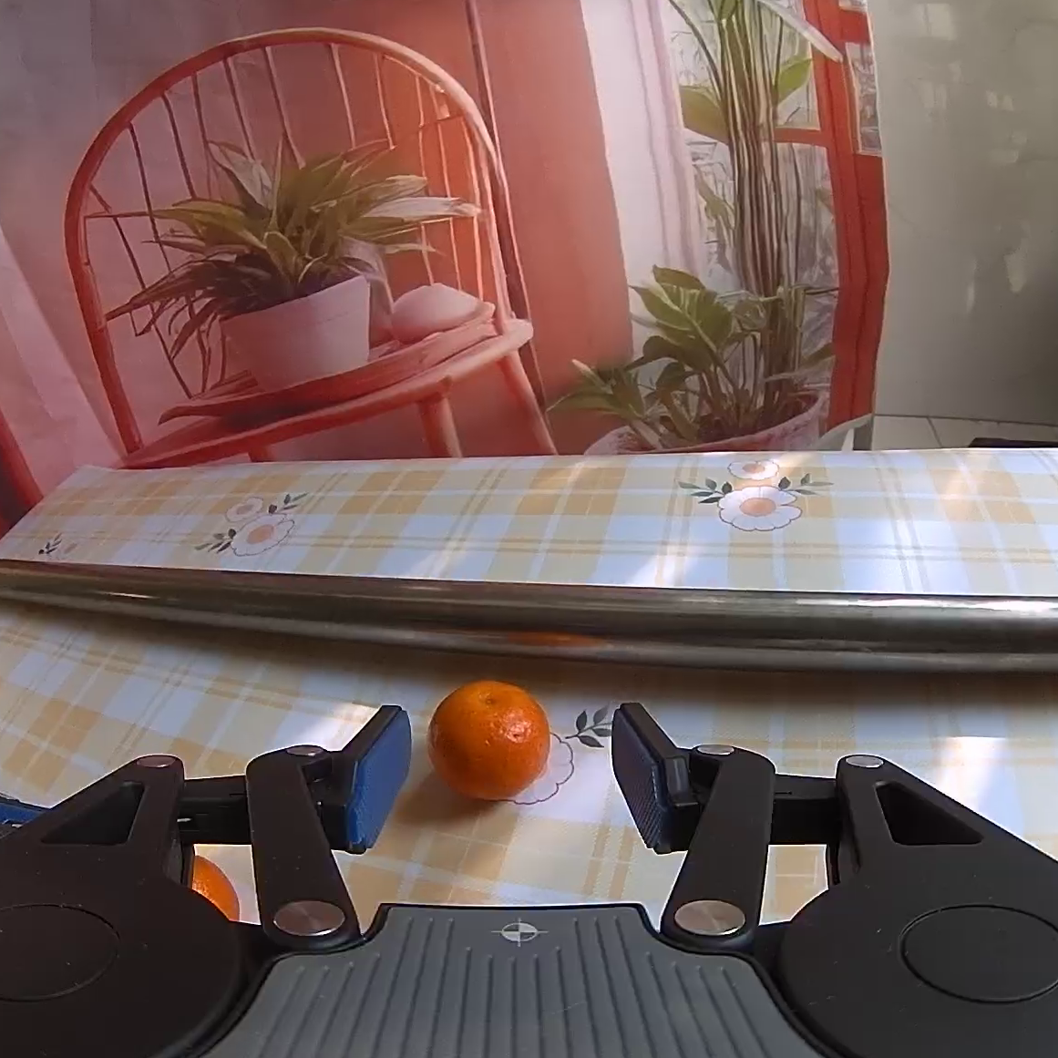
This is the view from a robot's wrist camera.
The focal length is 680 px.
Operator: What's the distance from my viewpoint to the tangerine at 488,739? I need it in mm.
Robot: 198 millimetres.
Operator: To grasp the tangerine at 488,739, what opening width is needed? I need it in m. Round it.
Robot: 0.04 metres.
